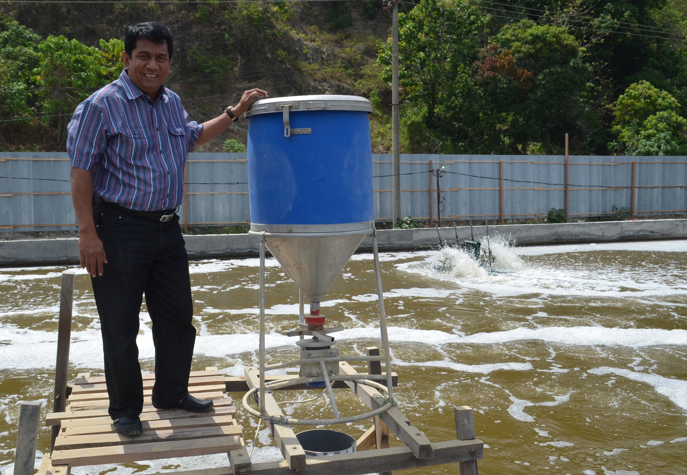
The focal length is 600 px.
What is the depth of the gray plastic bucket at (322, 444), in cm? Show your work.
Edge pixels: (300, 444), (355, 439)
Actual size ≈ 30.0 cm
Size in the image = √((355 − 300)² + (444 − 439)²) = 55 px
Distance = focal length × actual size ÷ size in the image = 600 × 30.0 ÷ 55 = 327.3 cm
